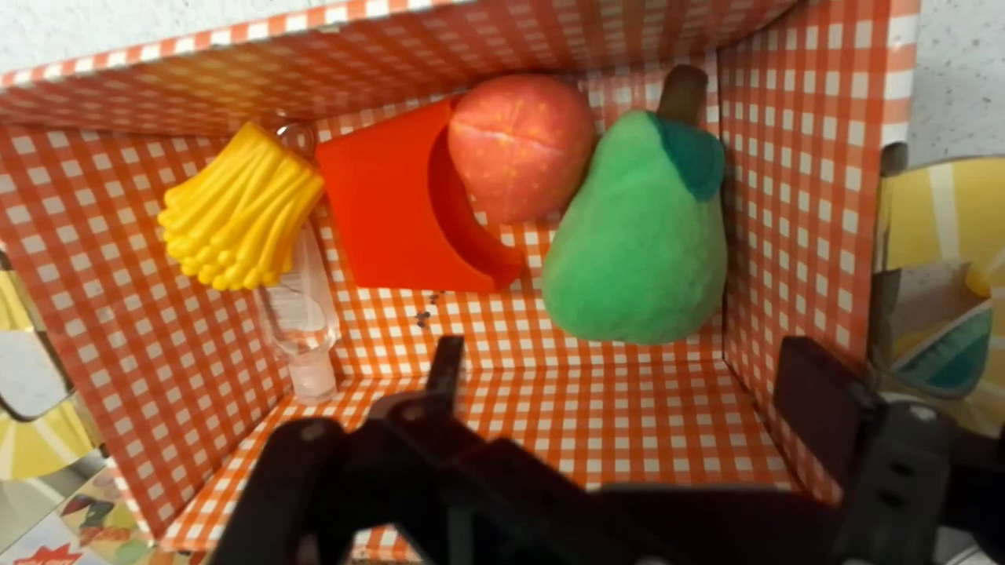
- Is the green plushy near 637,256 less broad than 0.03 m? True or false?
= False.
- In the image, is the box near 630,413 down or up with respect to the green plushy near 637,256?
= down
